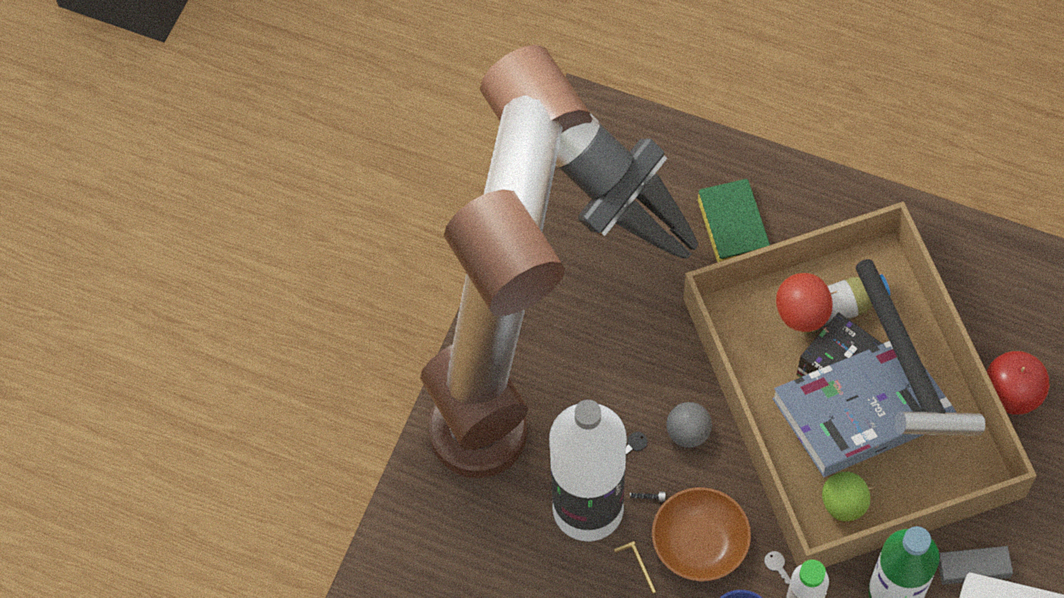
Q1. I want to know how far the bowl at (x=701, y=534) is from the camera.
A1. 8.8 feet

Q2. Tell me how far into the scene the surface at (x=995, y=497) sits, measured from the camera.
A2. 8.7 feet

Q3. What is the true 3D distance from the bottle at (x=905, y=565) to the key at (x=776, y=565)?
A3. 0.7 feet

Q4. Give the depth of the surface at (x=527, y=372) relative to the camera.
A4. 9.1 feet

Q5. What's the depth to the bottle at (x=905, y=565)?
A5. 8.2 feet

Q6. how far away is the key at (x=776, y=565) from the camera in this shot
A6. 8.7 feet

